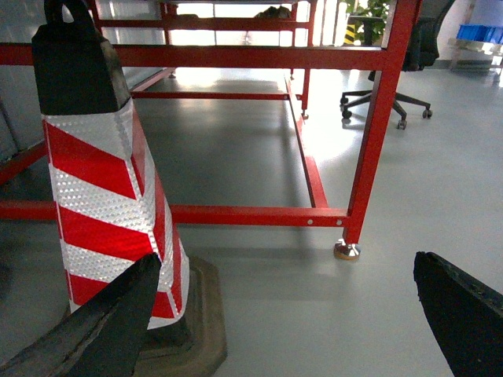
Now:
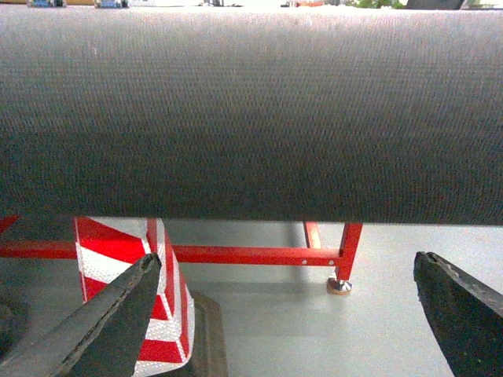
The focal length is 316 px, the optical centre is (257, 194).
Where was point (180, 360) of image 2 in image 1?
[172, 316]
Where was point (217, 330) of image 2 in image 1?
[214, 291]
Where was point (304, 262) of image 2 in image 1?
[310, 222]
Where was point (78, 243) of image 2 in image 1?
[51, 165]
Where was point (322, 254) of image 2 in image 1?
[329, 213]
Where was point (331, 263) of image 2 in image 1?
[339, 223]
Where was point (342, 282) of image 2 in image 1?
[350, 246]
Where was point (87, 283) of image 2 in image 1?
[63, 214]
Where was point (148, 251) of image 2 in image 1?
[134, 178]
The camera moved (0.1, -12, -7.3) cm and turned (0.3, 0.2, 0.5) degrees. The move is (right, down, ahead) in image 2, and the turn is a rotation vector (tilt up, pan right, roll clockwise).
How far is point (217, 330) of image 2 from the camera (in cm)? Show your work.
Same point in image 1: (214, 291)
Lens distortion: small
Corrected for the turn = (214, 291) rotated by (-0.3, -0.2, -0.5) degrees = (214, 293)
Shift in y = 293 - 330 = -37 px
Pixels from centre = 293 - 194 = 99 px
Depth = (focal length * move down - pixels from centre * move ahead) / shift = (316 * (-12) - 99 * (-7.3)) / (-37) = (-3792 - (-722.7)) / (-37) = -3069.3 / (-37) = 83.0 cm
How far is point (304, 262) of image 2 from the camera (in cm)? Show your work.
Same point in image 1: (310, 222)
Lens distortion: small
Corrected for the turn = (310, 222) rotated by (-0.3, -0.2, -0.5) degrees = (309, 223)
Shift in y = 223 - 262 = -39 px
Pixels from centre = 223 - 194 = 29 px
Depth = (focal length * move down - pixels from centre * move ahead) / shift = (316 * (-12) - 29 * (-7.3)) / (-39) = (-3792 - (-211.7)) / (-39) = -3580.3 / (-39) = 91.8 cm
